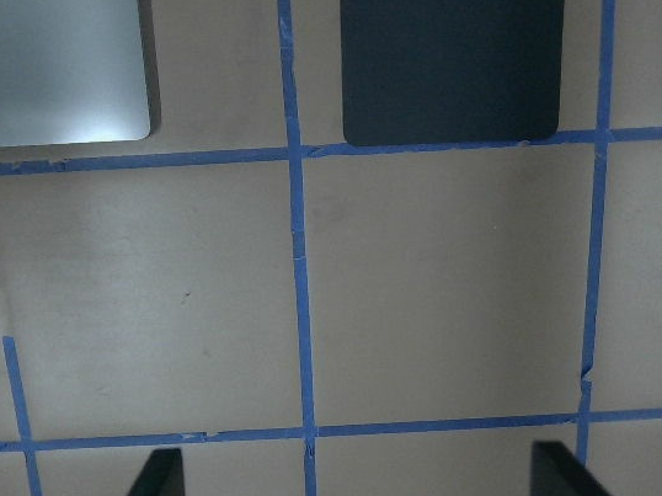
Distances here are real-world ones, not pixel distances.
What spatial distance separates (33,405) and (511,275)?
1.366 ft

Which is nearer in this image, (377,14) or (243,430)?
(377,14)

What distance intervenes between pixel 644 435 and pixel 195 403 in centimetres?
39.2

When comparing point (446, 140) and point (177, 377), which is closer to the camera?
point (446, 140)

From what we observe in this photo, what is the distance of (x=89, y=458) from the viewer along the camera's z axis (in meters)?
0.493

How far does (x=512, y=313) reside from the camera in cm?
47.8

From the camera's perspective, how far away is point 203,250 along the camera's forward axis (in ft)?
1.499

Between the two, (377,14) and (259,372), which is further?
(259,372)

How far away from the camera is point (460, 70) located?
0.432 m

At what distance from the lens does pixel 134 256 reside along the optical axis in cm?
45.6

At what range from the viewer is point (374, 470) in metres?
0.505

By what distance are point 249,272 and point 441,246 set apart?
0.513 feet

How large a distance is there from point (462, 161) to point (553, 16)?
0.401 feet

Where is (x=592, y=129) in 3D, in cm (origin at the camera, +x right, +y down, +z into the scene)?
(20.1, -9.1, 44.8)

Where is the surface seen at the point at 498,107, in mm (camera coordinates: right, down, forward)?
(127, -106, 440)

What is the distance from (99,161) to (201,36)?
0.124 metres

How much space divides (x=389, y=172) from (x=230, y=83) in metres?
0.139

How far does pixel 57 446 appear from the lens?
0.489m

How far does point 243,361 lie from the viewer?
1.570 feet

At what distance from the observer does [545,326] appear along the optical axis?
48.2 centimetres

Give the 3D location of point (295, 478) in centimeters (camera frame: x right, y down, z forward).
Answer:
(-3.1, 20.3, 50.4)
